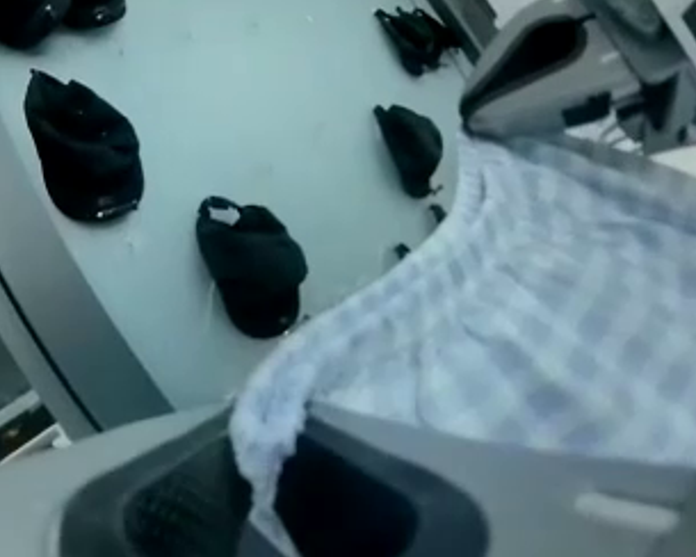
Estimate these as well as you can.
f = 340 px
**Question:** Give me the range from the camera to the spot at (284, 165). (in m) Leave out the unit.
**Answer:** 0.636

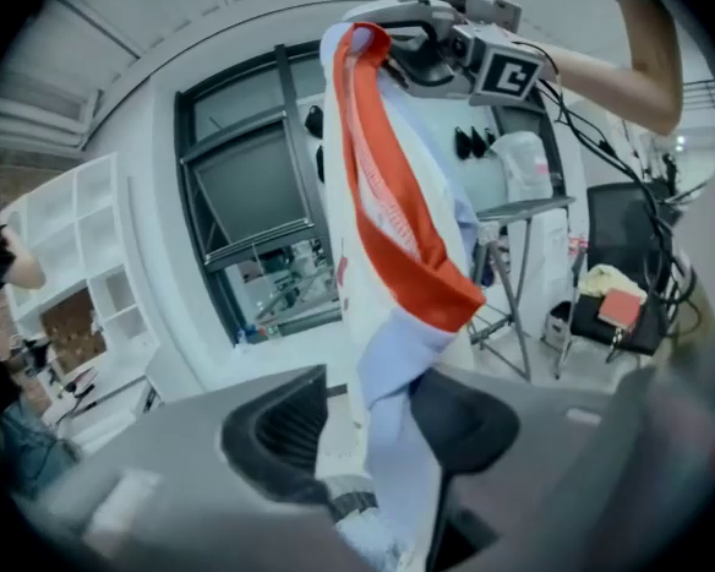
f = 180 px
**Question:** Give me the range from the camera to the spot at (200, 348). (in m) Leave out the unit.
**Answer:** 0.969

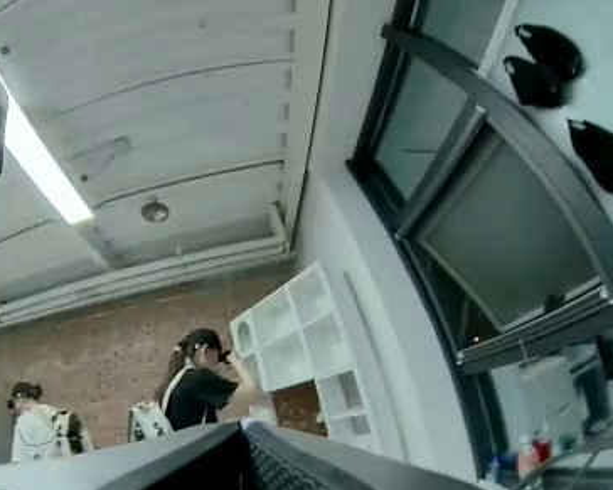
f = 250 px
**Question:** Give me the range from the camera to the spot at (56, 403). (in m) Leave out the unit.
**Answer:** 1.414

